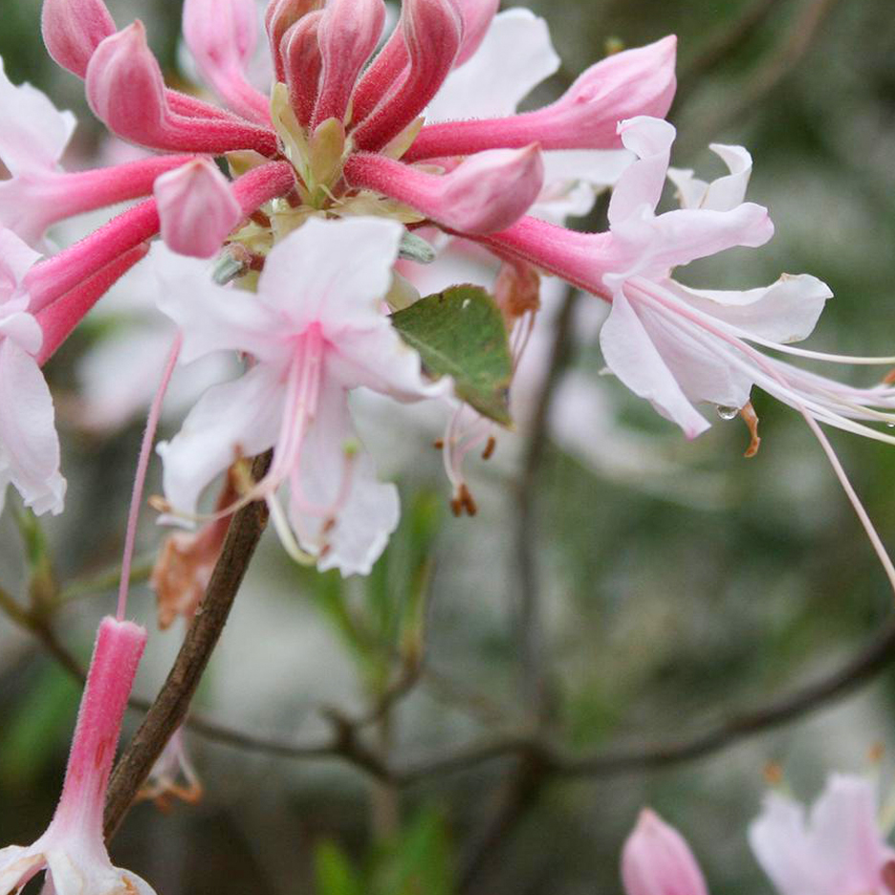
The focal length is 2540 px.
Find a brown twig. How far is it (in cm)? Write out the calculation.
Location: (189, 657)
Edge pixels: (109, 834), (270, 456)
Span in the image = sqrt((270 - 109)**2 + (834 - 456)**2) = 411 px
Physical span ~ 3.1 cm
Distance from the camera = focal length * physical span / span in the image = 2540 * 3.1 / 411 = 19.2 cm
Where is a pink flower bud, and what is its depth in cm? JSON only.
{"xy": [418, 58], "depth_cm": 19.6}
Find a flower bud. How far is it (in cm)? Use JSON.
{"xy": [219, 24], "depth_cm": 21.2}
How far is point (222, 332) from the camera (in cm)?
18.6
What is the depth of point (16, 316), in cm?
19.2
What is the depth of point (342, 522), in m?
0.190
